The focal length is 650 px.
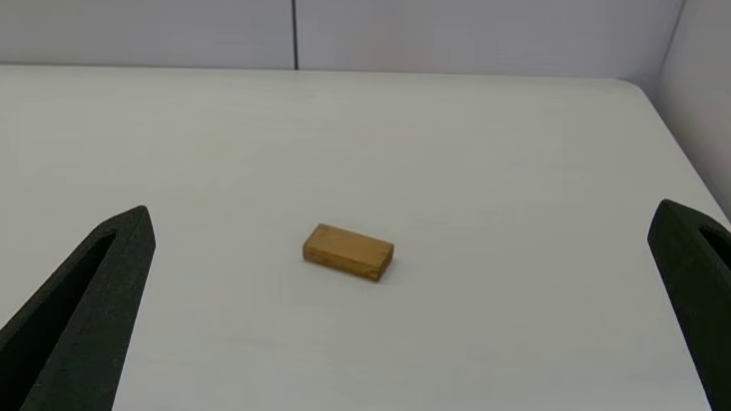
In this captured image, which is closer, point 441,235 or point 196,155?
point 441,235

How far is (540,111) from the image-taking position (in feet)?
2.153

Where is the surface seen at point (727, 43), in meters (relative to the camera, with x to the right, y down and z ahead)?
(0.319, -0.142, 0.590)

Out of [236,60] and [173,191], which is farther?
[236,60]

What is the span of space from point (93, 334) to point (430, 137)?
533 mm

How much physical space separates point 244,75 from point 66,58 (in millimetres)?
201

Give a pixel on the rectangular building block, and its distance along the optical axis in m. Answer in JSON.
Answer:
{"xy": [347, 252], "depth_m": 0.444}

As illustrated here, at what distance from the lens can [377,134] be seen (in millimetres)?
612

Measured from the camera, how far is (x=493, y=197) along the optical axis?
52.9cm

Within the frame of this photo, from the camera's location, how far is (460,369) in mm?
381

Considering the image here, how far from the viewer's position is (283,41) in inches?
27.64

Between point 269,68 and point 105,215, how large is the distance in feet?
0.959

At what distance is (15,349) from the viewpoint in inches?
3.30

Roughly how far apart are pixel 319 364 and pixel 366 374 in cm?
3.0

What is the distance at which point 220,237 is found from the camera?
0.480 meters

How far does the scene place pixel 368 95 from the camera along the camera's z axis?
67.9cm

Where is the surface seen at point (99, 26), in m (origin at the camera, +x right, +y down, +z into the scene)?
(-0.287, -0.192, 0.696)

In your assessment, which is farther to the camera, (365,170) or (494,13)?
(494,13)
